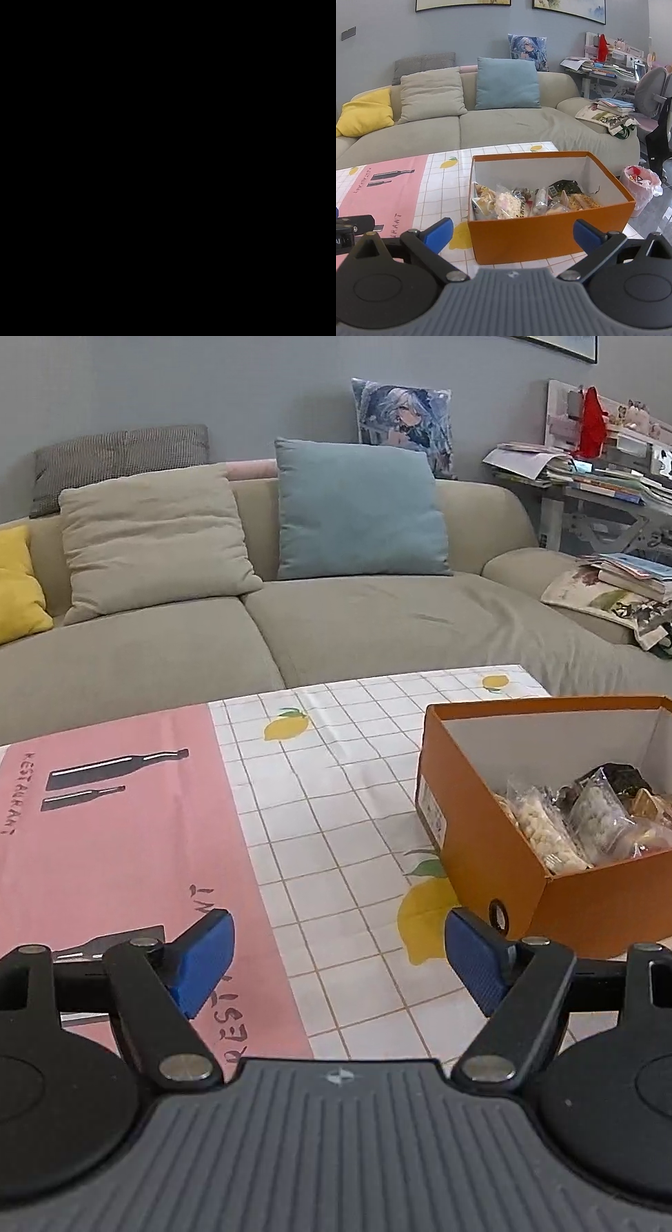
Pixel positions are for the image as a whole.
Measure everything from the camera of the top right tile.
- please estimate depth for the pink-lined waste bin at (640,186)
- 31.2 in
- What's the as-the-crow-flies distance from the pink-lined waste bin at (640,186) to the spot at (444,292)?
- 40.2 in
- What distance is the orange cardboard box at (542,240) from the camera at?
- 11.9 in
